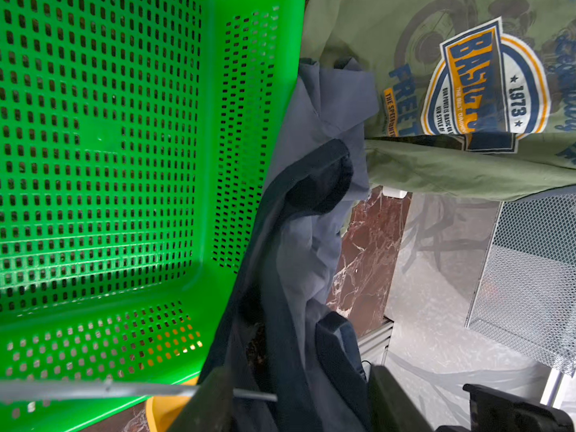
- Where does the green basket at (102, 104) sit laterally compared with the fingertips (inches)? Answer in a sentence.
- The left/right displacement of the green basket at (102, 104) relative to the tool tip is 6.5 inches to the left.
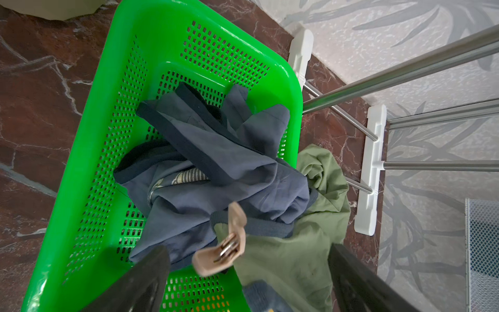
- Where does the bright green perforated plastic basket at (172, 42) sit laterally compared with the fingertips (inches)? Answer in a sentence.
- The left/right displacement of the bright green perforated plastic basket at (172, 42) relative to the tool tip is 4.3 inches to the left.
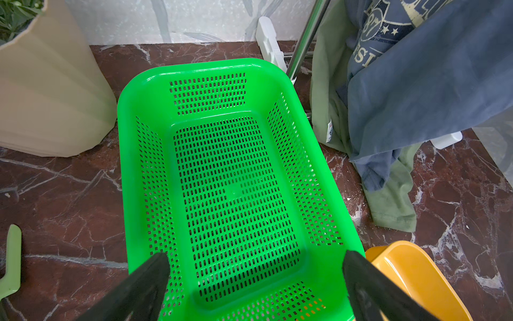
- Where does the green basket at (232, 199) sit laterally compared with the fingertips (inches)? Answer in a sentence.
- The left/right displacement of the green basket at (232, 199) relative to the tool tip is 1.6 inches to the left.
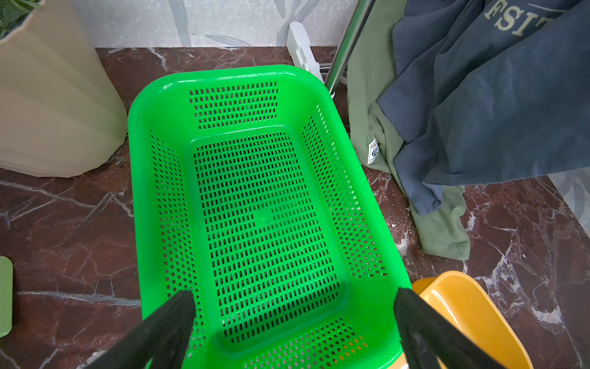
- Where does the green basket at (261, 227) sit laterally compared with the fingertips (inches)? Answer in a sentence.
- The left/right displacement of the green basket at (261, 227) relative to the tool tip is 2.0 inches to the left.
